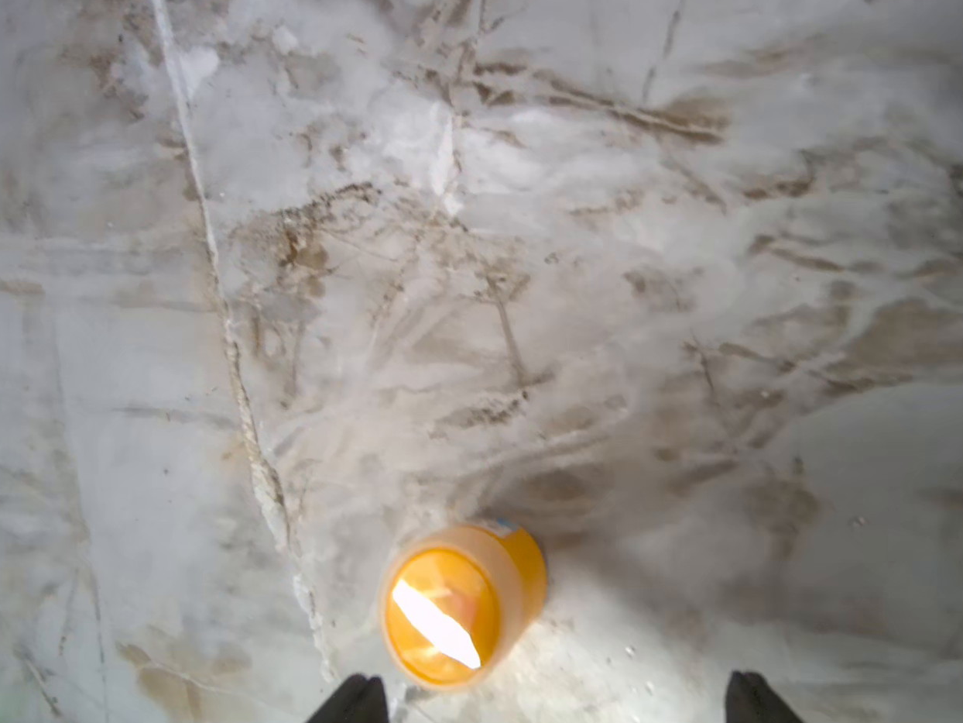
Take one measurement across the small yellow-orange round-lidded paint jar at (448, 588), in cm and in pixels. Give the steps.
Real span ≈ 3.3 cm
Edges: (402, 550), (514, 643)
Apparent span = √((514 − 402)² + (643 − 550)²) = 146 px
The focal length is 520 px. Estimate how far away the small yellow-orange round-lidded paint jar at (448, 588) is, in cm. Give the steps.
Distance from the camera = focal length × real span ÷ apparent span = 520 × 3.3 ÷ 146 = 11.8 cm
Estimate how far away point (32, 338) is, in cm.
20.7
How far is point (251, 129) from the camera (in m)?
0.183
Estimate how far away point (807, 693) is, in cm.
13.0
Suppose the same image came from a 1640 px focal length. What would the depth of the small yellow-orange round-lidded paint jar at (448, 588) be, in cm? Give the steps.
Distance from the camera = focal length × real span ÷ apparent span = 1640 × 3.3 ÷ 146 = 37.1 cm
